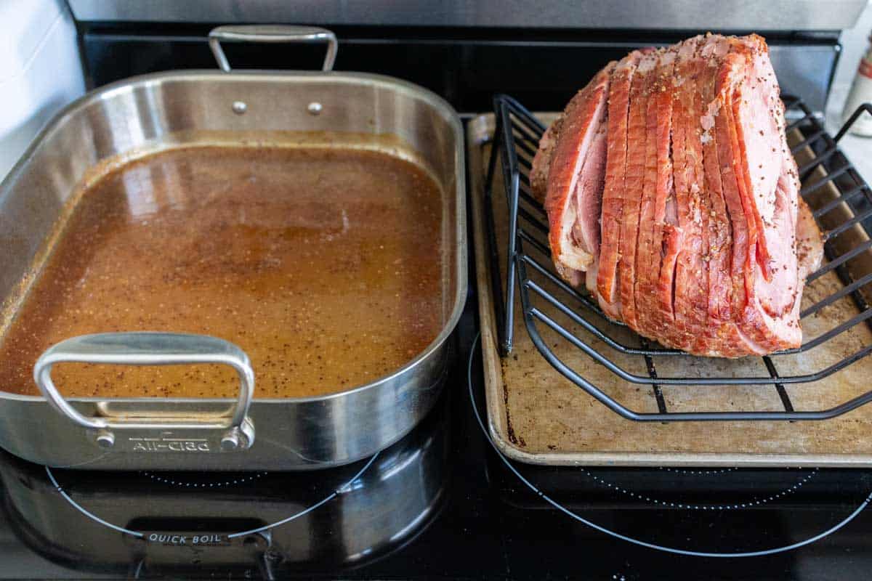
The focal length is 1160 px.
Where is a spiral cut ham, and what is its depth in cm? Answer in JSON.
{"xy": [681, 199], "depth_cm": 71.4}
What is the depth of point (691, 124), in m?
0.732
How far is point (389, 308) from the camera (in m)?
0.825
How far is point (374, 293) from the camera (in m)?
0.838
